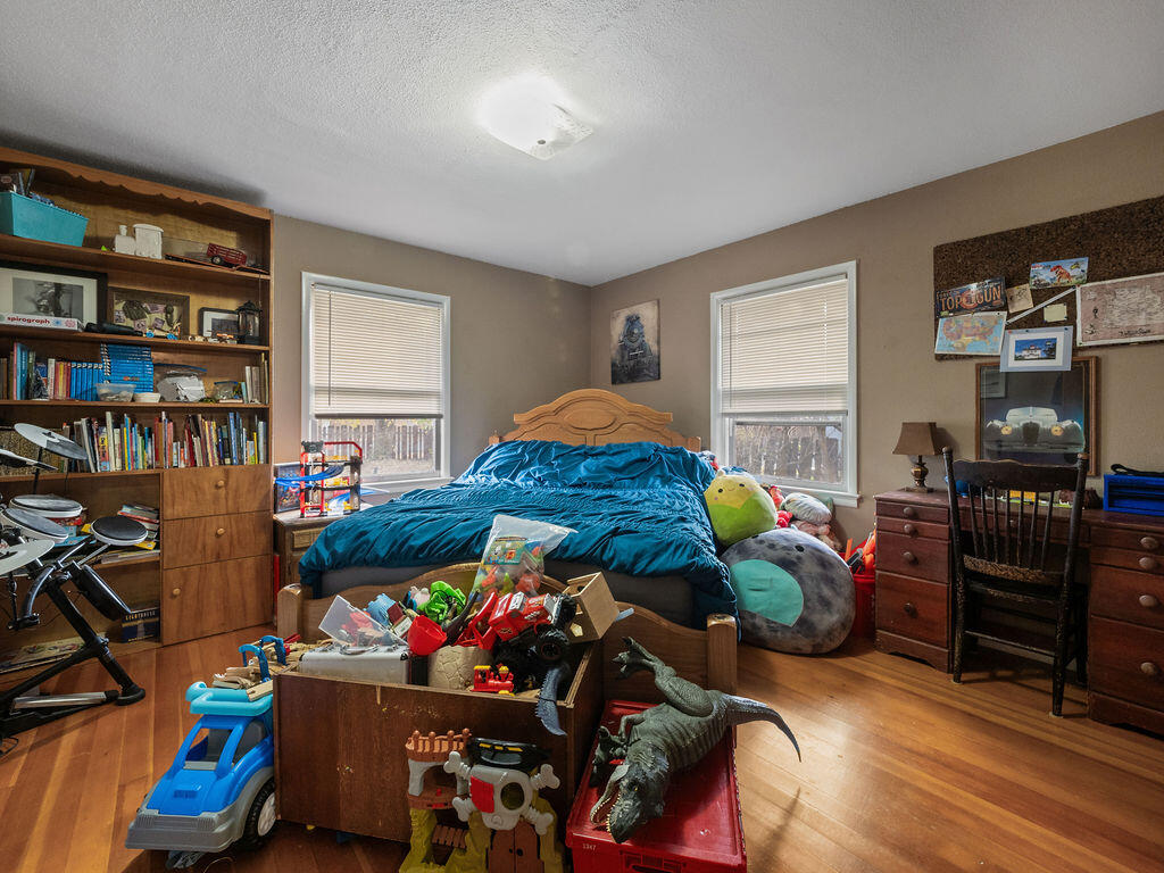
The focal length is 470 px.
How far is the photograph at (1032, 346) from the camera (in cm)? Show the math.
Edge pixels: (1001, 351), (1072, 349)
True span ≈ 34.8 cm
Apparent span = sqrt((1072 - 1001)^2 + (351 - 349)^2) = 71 px
Distance = focal length * true span / apparent span = 470 * 34.8 / 71 = 230.4 cm
